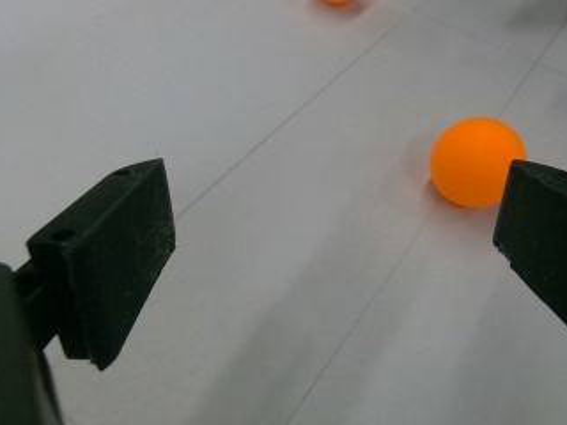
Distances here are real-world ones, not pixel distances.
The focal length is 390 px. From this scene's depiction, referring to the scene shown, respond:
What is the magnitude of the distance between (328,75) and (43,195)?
0.547 feet

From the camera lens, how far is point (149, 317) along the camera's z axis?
15.4cm

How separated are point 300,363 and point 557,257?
98 mm

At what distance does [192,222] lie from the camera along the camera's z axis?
0.18 m

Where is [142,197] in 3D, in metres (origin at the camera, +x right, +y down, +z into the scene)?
(-0.030, -0.003, 0.084)

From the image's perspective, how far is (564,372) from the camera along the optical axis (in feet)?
0.45

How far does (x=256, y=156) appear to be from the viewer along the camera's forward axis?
0.20 metres

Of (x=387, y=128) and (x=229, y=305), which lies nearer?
(x=229, y=305)

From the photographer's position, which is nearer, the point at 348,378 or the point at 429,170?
the point at 348,378

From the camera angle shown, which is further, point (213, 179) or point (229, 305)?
point (213, 179)

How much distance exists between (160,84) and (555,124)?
23.0 centimetres

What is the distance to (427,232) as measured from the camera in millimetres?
173

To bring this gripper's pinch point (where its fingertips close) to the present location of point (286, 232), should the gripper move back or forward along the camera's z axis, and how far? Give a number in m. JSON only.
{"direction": "forward", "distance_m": 0.067}

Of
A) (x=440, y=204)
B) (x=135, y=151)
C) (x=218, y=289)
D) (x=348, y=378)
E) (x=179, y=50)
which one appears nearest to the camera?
(x=348, y=378)

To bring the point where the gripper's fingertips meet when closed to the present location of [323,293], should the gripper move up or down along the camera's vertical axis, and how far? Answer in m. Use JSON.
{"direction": "down", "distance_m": 0.038}

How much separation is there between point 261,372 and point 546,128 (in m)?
0.20

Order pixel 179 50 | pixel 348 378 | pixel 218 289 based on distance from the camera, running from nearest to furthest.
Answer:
pixel 348 378 → pixel 218 289 → pixel 179 50

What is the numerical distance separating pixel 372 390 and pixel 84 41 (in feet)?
0.86

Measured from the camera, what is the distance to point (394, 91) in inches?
8.90

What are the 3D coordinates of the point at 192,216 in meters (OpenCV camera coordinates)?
(-0.042, 0.002, 0.180)

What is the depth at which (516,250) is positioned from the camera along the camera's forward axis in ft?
0.27

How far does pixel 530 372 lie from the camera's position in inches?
5.45

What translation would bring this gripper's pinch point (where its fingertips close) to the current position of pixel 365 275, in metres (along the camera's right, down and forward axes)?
(0.023, 0.031, 0.055)

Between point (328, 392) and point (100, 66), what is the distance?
0.22 meters

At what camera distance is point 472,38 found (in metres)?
0.26

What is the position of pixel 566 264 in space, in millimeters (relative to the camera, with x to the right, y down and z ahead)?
(55, 10, 71)

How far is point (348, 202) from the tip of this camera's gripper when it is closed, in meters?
0.08
